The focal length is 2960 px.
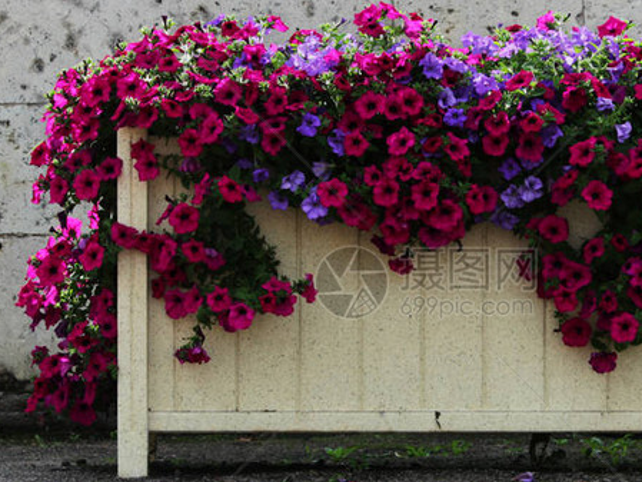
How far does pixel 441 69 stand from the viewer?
30.4 ft

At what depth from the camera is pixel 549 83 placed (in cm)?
925

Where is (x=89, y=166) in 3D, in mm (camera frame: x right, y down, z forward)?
(-742, -238, 9537)

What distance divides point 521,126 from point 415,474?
149cm

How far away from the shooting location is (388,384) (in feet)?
31.1

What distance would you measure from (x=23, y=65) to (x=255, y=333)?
3.10 metres

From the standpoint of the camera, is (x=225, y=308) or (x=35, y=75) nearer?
(x=225, y=308)

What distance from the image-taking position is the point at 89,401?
9.92 metres

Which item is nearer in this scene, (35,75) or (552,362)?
(552,362)

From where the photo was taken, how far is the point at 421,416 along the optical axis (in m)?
9.48

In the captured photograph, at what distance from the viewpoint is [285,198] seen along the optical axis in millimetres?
9208

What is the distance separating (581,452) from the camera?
36.1ft

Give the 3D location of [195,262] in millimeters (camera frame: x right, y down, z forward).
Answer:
(-395, 67, 9317)

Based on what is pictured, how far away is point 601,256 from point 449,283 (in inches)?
19.8

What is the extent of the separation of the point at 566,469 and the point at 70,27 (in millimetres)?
3264

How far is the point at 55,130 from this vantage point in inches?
379

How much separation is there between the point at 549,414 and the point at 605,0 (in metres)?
3.12

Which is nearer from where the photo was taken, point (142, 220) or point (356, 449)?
point (142, 220)

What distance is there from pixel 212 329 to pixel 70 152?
76 cm

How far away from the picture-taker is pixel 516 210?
9.35m

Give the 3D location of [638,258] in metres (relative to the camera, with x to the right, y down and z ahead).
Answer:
(1.00, 0.05, 9.28)
